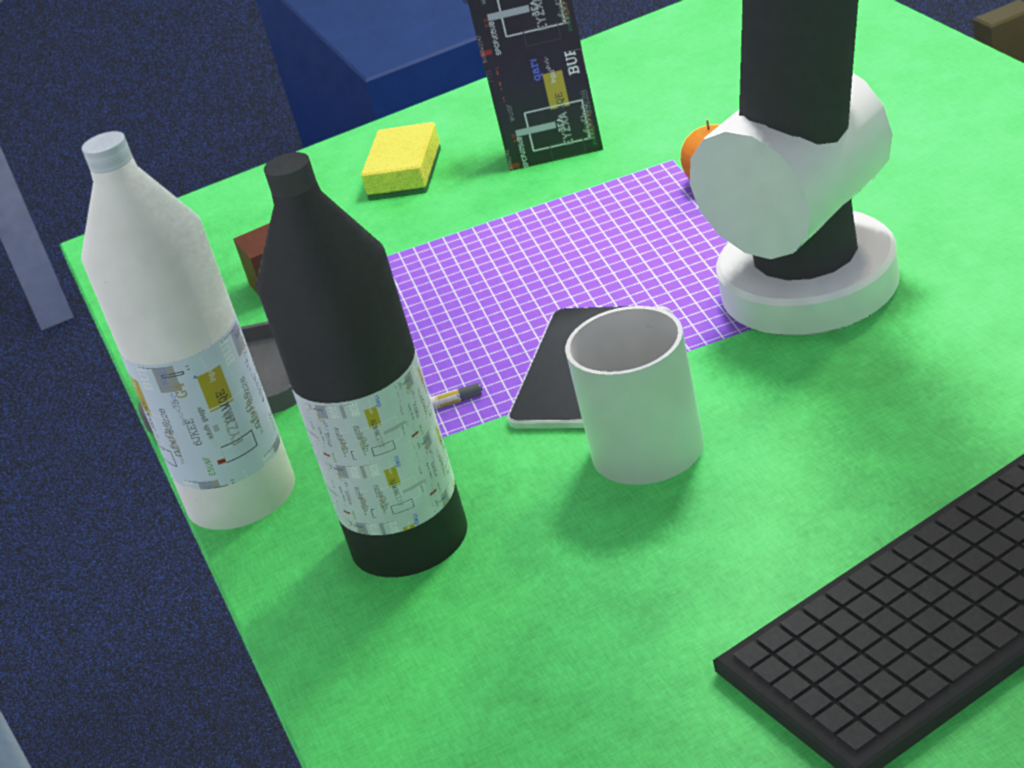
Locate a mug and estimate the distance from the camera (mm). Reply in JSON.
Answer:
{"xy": [636, 403], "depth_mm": 1224}

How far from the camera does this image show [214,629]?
2470 millimetres

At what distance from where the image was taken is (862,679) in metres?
1.04

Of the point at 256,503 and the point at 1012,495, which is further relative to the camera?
the point at 256,503

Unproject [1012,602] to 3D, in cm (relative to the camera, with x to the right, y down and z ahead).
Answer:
(30.5, 13.3, 106.5)

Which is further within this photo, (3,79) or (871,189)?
(3,79)

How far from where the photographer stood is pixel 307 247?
1.11 m

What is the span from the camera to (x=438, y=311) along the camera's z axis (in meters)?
1.52

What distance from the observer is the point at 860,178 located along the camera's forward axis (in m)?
1.34

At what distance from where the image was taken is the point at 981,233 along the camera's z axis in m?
1.44

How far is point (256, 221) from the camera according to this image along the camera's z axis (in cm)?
174.2

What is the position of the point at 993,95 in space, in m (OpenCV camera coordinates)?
(0.447, -0.268, 1.622)

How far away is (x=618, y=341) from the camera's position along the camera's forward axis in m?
1.29

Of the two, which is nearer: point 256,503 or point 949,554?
point 949,554

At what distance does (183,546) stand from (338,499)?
148.7 centimetres

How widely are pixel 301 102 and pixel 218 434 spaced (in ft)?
6.93

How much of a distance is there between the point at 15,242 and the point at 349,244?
223.7cm

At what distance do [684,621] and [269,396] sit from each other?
1.497ft
